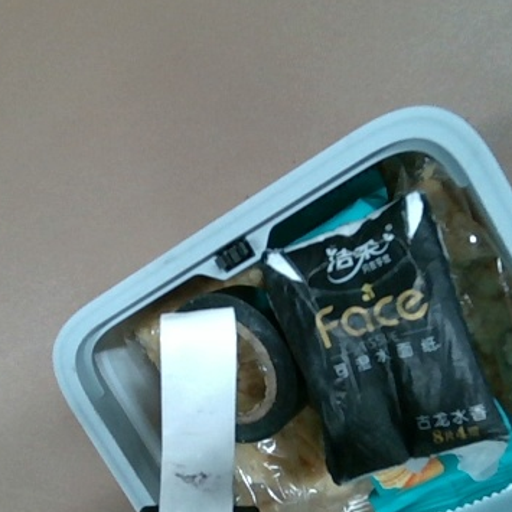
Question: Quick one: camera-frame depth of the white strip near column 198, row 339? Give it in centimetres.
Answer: 14.7 cm.

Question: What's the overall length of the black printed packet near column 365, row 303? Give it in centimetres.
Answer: 7.0 cm.

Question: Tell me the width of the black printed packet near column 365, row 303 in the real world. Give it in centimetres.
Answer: 4.7 cm.

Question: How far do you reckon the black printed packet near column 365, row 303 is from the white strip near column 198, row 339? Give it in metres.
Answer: 0.049 m.

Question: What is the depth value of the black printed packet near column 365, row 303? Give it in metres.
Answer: 0.157 m.

